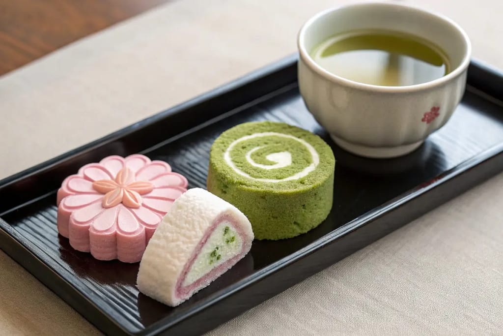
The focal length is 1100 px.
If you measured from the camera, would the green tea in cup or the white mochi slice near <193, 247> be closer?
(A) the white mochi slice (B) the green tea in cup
A
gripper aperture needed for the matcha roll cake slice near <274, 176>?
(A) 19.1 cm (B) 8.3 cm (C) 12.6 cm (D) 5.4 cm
D
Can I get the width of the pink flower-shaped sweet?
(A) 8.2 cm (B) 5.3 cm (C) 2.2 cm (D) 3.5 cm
B
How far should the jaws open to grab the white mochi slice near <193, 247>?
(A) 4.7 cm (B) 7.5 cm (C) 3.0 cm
C
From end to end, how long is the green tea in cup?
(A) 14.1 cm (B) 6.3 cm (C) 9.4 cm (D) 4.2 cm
B
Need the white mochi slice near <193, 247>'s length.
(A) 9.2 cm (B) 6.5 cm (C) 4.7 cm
C
